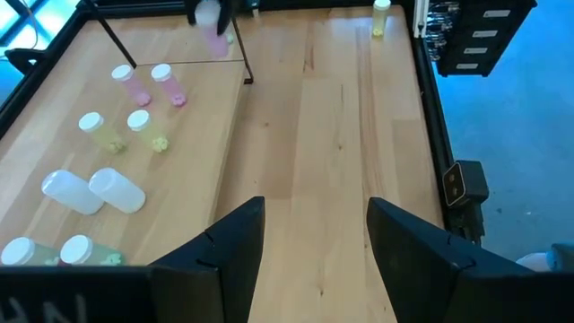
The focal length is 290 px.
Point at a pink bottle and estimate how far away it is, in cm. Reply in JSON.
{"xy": [122, 73], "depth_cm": 39.9}
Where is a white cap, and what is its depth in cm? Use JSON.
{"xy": [74, 252], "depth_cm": 27.0}
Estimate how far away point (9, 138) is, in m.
0.505
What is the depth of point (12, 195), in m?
0.442
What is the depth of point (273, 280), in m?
0.340
